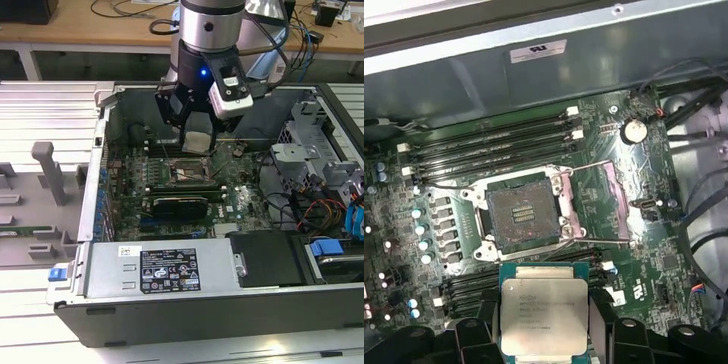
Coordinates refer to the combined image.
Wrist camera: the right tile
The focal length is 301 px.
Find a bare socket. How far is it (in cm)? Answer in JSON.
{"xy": [520, 214], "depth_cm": 27.0}
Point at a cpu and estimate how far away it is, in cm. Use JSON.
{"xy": [544, 312], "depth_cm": 14.2}
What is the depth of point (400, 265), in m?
0.272
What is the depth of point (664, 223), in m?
0.275
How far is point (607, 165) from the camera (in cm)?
27.3
